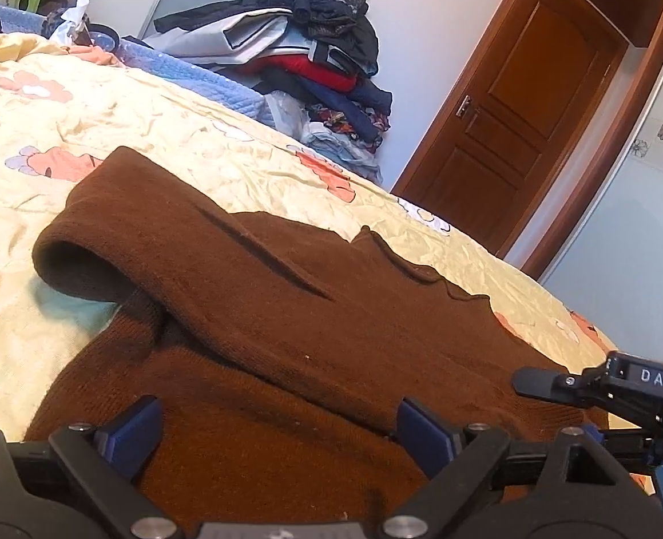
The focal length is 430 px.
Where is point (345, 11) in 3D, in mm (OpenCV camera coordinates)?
(101, -1256, 1826)

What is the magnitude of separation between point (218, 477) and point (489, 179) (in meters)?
2.749

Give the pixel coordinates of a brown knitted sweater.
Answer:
[286,320]

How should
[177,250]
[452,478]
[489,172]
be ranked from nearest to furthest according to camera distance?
[452,478] → [177,250] → [489,172]

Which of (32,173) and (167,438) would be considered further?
(32,173)

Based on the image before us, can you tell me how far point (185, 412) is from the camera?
0.467 feet

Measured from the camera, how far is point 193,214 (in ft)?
0.743

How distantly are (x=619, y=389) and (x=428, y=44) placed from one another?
2.511 meters

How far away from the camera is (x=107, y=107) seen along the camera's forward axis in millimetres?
400

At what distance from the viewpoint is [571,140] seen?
96.75 inches

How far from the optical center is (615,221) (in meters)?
1.279

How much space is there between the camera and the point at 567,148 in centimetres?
247.9

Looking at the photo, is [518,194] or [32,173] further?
[518,194]

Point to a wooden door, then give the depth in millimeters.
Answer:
(520, 107), 2375 millimeters

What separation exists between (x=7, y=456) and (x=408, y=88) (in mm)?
2589

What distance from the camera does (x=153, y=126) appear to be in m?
0.407

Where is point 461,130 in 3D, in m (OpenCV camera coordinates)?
(0.800, -0.847, 2.439)

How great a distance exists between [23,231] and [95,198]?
0.050 m

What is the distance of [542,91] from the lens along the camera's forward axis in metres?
2.324
